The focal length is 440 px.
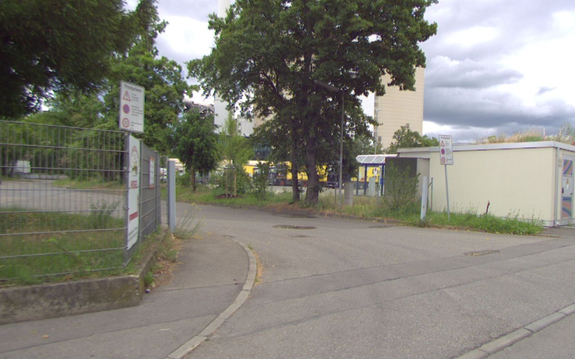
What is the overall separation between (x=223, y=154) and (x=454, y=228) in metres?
15.1

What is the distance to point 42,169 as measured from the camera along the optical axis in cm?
426

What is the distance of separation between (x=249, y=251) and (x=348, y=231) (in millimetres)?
4758

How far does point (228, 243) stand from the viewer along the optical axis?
28.0 ft

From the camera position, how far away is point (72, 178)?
446 cm

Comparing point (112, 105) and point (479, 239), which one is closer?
point (479, 239)

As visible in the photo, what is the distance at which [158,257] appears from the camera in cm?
652

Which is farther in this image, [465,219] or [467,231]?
[465,219]

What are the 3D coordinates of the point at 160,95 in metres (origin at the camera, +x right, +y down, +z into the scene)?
(-9.20, -5.85, 32.31)

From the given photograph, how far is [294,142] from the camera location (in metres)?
20.9

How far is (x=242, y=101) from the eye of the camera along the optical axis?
23.3 metres

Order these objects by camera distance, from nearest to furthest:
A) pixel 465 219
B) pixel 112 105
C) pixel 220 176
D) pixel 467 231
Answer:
pixel 467 231, pixel 465 219, pixel 220 176, pixel 112 105

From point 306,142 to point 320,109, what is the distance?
93.0 inches

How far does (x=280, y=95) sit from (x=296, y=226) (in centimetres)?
1114

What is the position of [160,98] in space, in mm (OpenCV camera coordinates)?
(-9283, -5684, 32630)

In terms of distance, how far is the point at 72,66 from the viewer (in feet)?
21.8

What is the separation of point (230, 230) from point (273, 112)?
10.4m

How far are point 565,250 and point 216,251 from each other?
791 cm

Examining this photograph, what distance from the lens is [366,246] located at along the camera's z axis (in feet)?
30.8

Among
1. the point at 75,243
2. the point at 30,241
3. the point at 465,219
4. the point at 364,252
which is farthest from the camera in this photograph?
the point at 465,219

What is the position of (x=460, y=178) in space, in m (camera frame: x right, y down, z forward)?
(6.83, -0.05, 17.04)

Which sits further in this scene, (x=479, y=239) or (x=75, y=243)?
(x=479, y=239)

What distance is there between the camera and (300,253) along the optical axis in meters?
8.18
